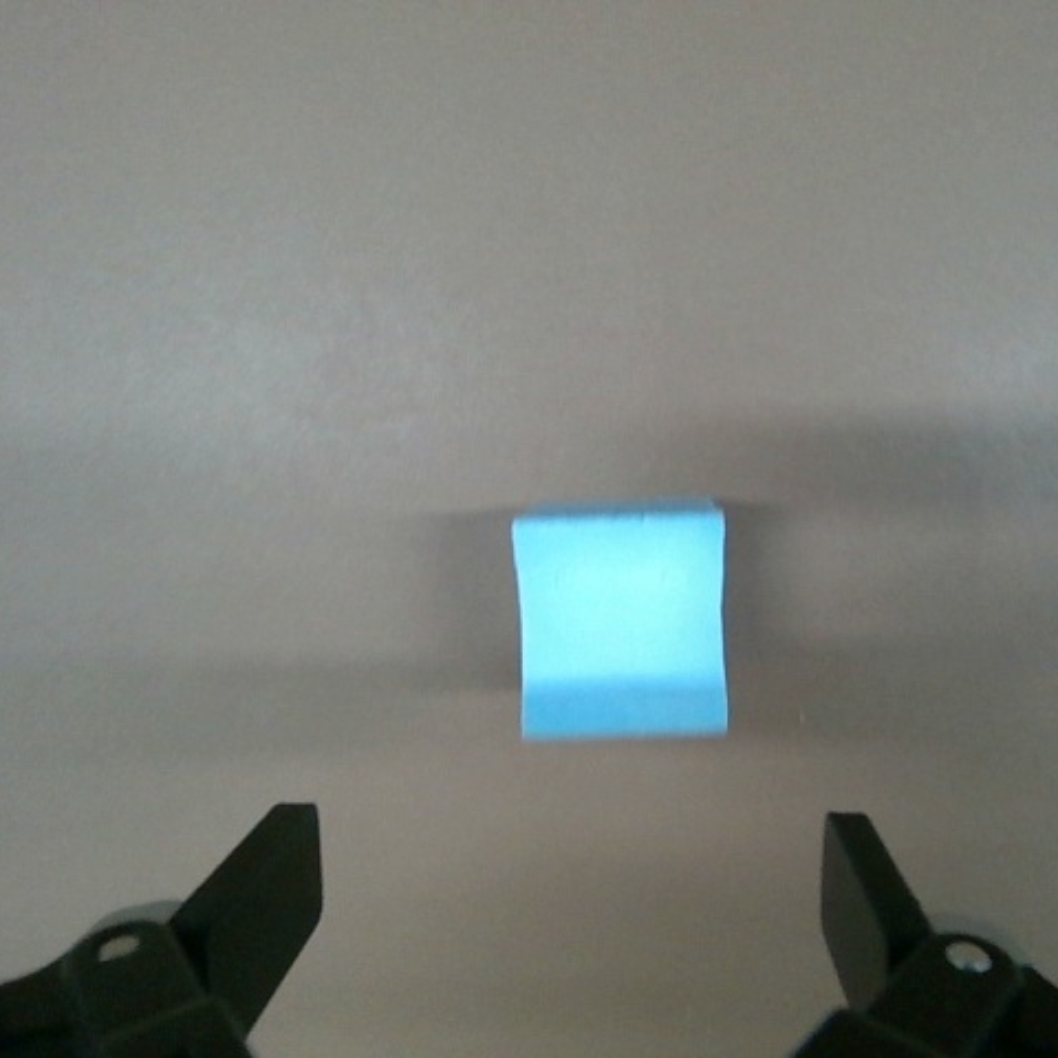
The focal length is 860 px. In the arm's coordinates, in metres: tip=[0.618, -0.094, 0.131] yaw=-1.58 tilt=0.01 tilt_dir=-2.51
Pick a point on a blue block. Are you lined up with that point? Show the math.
Blue block: at (616, 583)
Going straight down, the gripper lands at: (586, 740)
Error right in the picture ≈ 0.009 m
Error up in the picture ≈ 0.044 m
Picture right, in the arm's axes = (cos(yaw), sin(yaw)) = (cos(-1.58), sin(-1.58)) = (-0.009, -1.000)
Picture up, in the arm's axes = (-sin(yaw), cos(yaw)) = (1.000, -0.009)
Move = error right × picture right + error up × picture up = 0.009 × (-0.009, -1.000) + 0.044 × (1.000, -0.009) = (0.044, -0.009) m
Goal = tip + move = (0.618, -0.094) + (0.044, -0.009) = (0.662, -0.103) m
Length of the move = √(0.044² + (-0.009)²) = 0.045 m
Lined up (within 0.02 m)? 0.045 ≥ 0.02, so no
